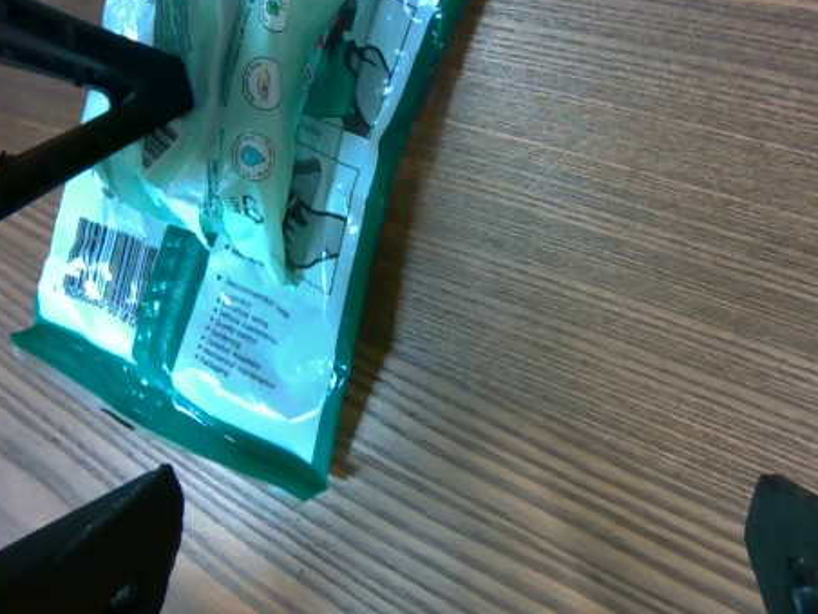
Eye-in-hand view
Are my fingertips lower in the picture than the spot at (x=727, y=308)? yes
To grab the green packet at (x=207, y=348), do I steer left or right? left
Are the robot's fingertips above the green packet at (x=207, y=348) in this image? no
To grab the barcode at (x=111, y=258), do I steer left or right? left
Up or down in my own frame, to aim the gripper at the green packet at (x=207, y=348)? down
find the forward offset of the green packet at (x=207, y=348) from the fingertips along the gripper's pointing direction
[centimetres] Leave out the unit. 10.3
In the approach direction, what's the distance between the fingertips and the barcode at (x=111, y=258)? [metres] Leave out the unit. 0.123
